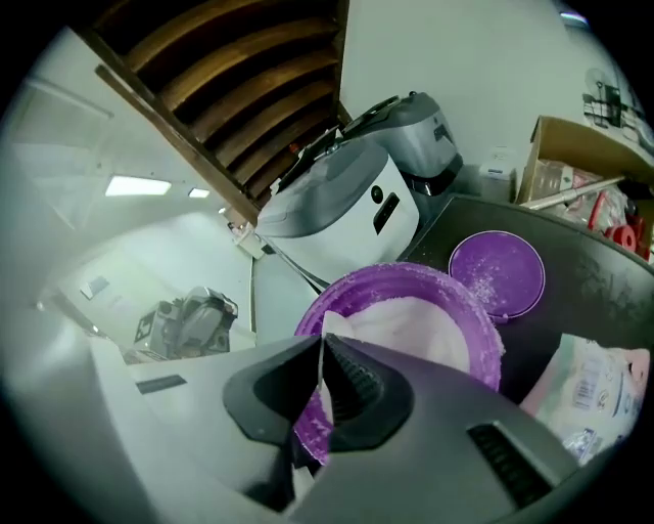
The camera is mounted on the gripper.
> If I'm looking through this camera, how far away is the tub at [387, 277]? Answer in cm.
15.3 centimetres
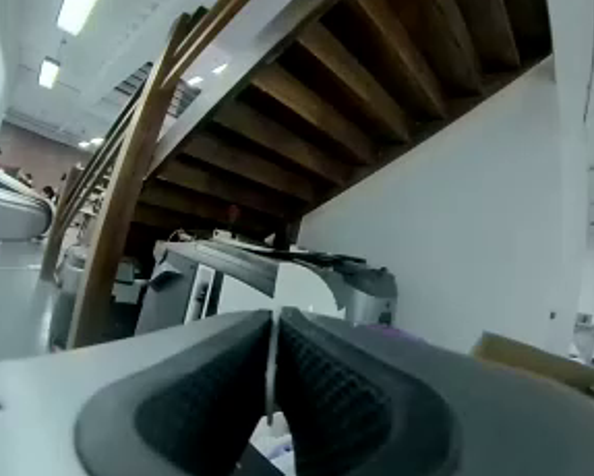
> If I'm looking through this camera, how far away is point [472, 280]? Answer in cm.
180.2 centimetres
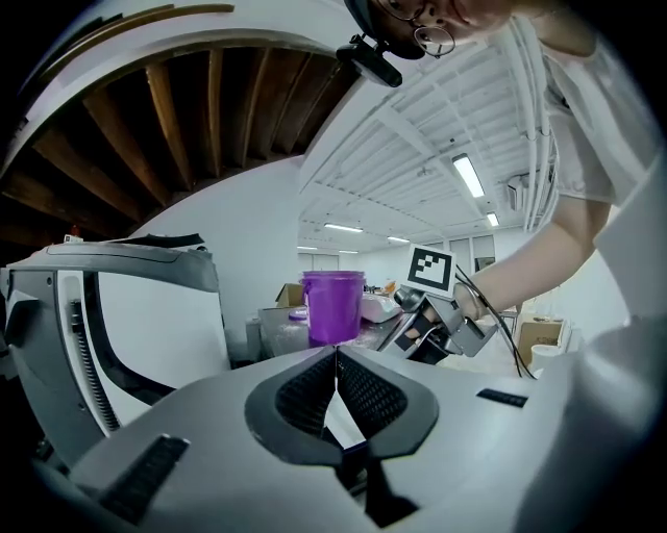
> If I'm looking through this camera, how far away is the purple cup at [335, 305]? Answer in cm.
34.1 centimetres
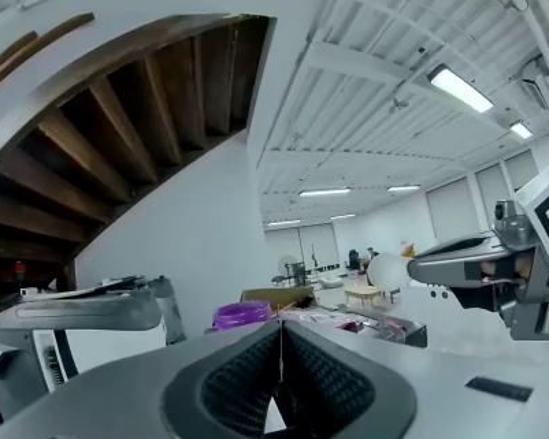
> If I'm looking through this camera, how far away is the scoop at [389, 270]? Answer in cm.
21.7 centimetres
